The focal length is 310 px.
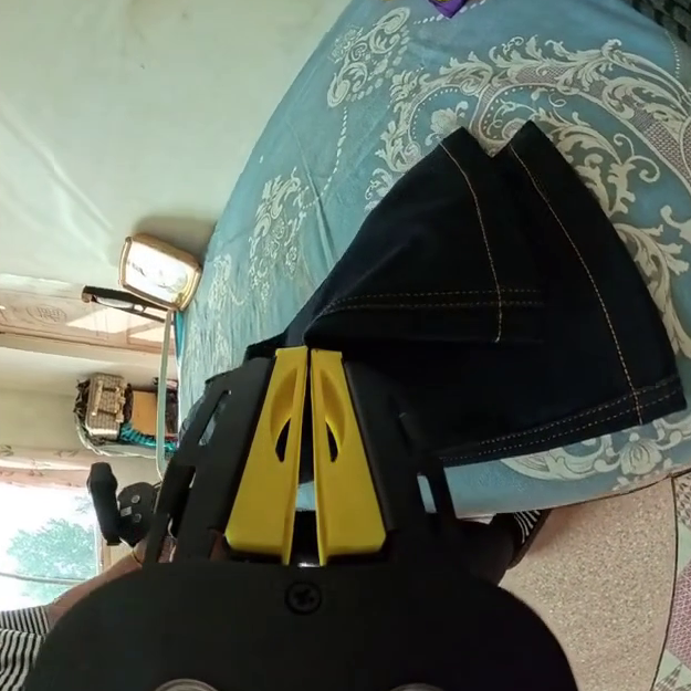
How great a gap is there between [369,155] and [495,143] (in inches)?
7.97

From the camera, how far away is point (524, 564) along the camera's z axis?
1.939ft

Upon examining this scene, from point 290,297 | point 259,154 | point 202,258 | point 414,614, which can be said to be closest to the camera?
point 414,614

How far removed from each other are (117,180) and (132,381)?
2.29 m

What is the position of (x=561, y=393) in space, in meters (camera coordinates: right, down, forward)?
(0.139, 0.028, 0.173)

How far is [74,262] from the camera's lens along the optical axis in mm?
1105

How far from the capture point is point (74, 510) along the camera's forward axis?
2.27 meters

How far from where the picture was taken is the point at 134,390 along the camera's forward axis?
2.50m

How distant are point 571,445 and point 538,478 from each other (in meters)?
0.04

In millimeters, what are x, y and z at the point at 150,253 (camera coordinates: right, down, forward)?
(-810, -402, 1122)

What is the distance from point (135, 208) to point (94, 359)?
1755mm

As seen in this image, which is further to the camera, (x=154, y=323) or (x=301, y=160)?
(x=154, y=323)

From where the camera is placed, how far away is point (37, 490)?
80.98 inches

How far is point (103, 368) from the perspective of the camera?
219.1 centimetres

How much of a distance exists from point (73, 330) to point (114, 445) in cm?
119.2

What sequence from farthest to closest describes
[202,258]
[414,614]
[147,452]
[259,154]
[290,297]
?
[147,452], [202,258], [259,154], [290,297], [414,614]

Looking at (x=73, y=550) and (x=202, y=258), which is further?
(x=73, y=550)

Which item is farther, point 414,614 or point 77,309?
point 77,309

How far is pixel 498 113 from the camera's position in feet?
0.76

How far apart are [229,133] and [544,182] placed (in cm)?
94.4

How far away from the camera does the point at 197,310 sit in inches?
46.42

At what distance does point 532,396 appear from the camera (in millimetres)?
185

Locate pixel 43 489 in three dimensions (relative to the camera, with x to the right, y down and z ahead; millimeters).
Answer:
(-3246, 1552, 2108)
